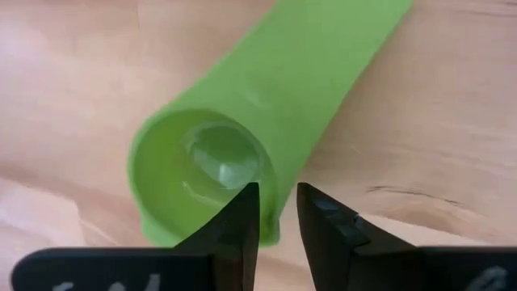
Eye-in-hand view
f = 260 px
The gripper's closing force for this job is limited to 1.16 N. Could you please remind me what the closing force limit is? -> 1.16 N
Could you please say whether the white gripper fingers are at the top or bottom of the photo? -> At the bottom, but they're black
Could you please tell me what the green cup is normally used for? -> Holding drinks
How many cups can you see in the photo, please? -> There is one cup.
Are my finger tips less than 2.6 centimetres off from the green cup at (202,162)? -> no
